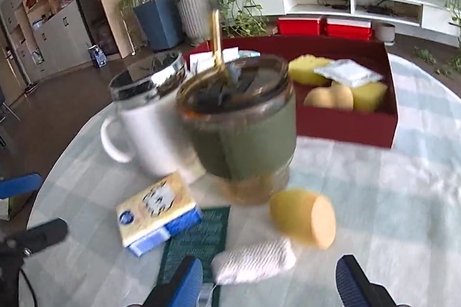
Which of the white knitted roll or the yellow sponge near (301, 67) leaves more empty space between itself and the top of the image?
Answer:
the white knitted roll
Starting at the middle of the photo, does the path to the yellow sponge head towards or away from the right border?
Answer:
towards
